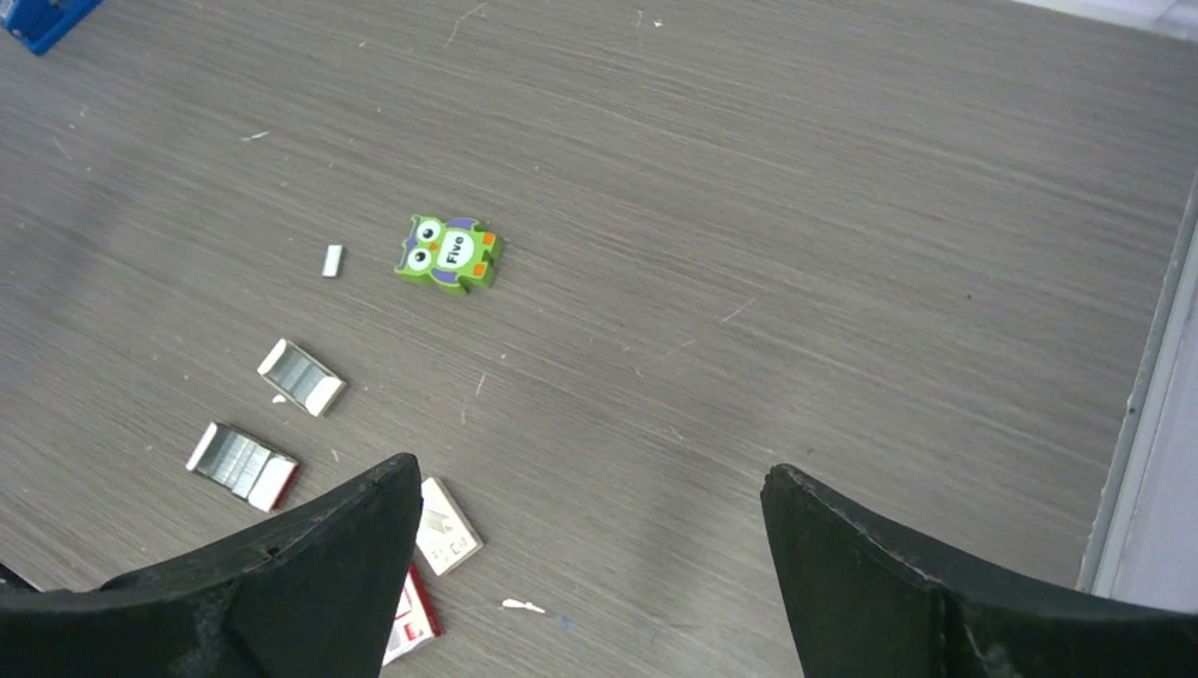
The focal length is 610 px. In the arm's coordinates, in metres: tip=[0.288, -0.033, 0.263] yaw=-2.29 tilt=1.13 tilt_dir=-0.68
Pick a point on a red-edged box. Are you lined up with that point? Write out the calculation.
Red-edged box: pixel (417, 627)
Going straight down, the gripper lands at: (623, 472)
Error right in the picture ≈ -0.129 m
Error up in the picture ≈ -0.094 m
Picture right, in the arm's axes = (cos(yaw), sin(yaw)) = (cos(-2.29), sin(-2.29)) = (-0.659, -0.752)
Picture up, in the arm's axes = (-sin(yaw), cos(yaw)) = (0.752, -0.659)
Move = error right · picture right + error up · picture up = -0.129 · (-0.659, -0.752) + (-0.094) · (0.752, -0.659) = (0.014, 0.159) m
New position = tip + move = (0.288, -0.033) + (0.014, 0.159) = (0.302, 0.126) m
Length of the move = √(0.014² + 0.159²) = 0.160 m
Lined up (within 0.02 m)? 0.160 ≥ 0.02, so no
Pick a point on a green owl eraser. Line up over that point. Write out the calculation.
Green owl eraser: pixel (451, 247)
Going straight down, the gripper lands at: (623, 472)
Error right in the picture ≈ -0.117 m
Error up in the picture ≈ 0.155 m
Picture right, in the arm's axes = (cos(yaw), sin(yaw)) = (cos(-2.29), sin(-2.29)) = (-0.659, -0.752)
Picture up, in the arm's axes = (-sin(yaw), cos(yaw)) = (0.752, -0.659)
Move = error right · picture right + error up · picture up = -0.117 · (-0.659, -0.752) + 0.155 · (0.752, -0.659) = (0.194, -0.014) m
New position = tip + move = (0.288, -0.033) + (0.194, -0.014) = (0.482, -0.047) m
Length of the move = √(0.194² + (-0.014)²) = 0.195 m
Lined up already (within 0.02 m)? 0.195 ≥ 0.02, so no
